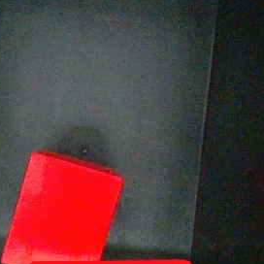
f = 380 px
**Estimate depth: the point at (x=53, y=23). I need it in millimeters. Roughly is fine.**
156 mm

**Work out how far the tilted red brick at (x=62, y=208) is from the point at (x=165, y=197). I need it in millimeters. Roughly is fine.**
51 mm

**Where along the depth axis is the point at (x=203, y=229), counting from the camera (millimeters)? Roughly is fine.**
148 mm

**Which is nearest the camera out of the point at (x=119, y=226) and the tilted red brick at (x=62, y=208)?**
the tilted red brick at (x=62, y=208)

